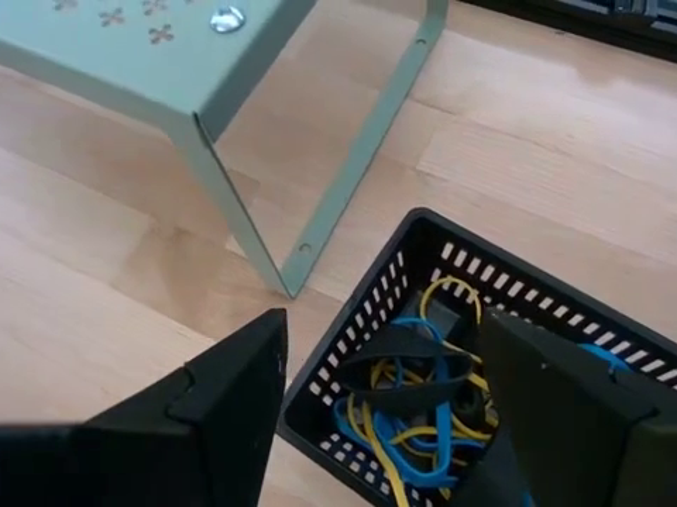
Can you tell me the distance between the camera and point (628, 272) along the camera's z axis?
9.61 inches

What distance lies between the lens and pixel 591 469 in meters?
0.066

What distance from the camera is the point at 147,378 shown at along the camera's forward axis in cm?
23.6

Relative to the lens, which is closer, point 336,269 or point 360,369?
point 360,369

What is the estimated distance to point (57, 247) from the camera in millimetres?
268

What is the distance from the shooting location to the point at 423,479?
18.2 centimetres

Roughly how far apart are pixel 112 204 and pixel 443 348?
0.210 metres

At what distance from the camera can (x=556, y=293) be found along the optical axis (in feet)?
0.620

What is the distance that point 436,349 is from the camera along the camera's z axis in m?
0.203

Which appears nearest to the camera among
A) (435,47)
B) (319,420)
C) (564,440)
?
(564,440)

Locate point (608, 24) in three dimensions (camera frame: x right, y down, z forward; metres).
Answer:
(0.179, -0.152, 0.298)

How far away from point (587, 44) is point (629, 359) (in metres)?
0.226

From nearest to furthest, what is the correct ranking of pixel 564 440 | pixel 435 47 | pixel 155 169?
pixel 564 440 < pixel 155 169 < pixel 435 47

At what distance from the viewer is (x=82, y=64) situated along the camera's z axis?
115mm

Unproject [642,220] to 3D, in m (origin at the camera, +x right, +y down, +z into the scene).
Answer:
(0.173, -0.019, 0.255)

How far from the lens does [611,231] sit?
0.833 feet

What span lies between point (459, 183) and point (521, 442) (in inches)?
7.92

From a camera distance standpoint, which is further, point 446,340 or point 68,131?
point 68,131

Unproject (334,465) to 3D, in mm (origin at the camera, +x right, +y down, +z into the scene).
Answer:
(-1, 77, 166)

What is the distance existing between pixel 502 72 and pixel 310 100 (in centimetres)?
12.9

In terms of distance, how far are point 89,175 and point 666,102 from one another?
36.7 cm

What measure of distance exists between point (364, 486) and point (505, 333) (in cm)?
10.2
